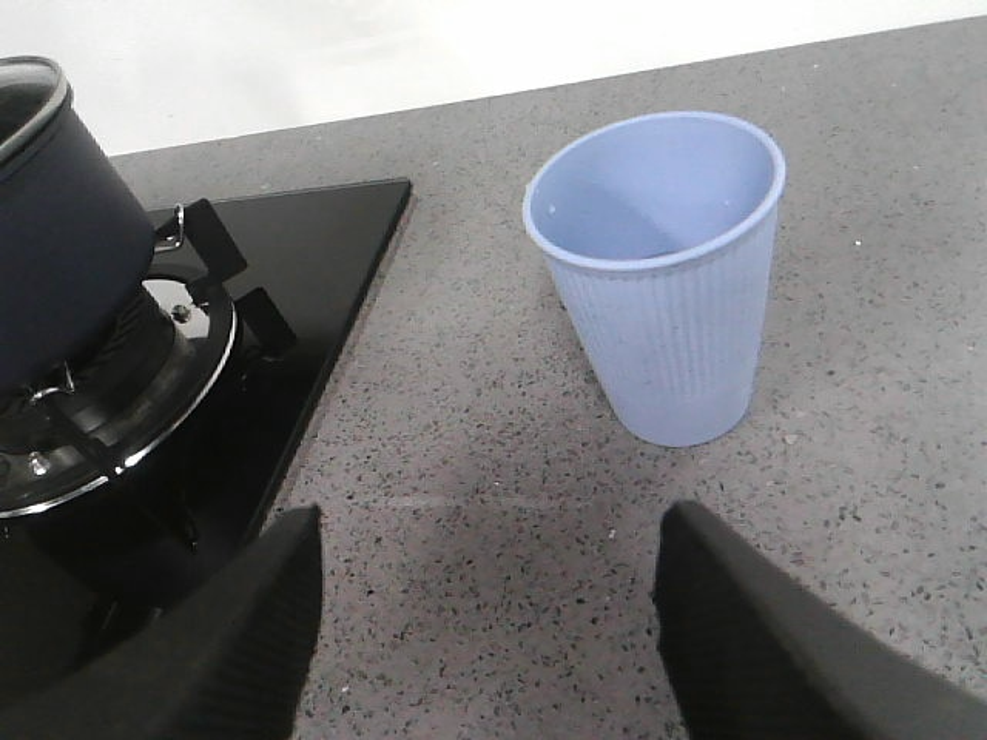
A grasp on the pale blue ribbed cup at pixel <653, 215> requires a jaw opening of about 7.2 cm.
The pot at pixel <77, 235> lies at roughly 33.8 cm from the camera.
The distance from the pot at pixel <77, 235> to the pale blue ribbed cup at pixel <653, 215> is 25.1 cm.
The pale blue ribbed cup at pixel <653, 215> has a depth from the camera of 28.7 cm.
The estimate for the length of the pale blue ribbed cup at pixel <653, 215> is 11.7 cm.
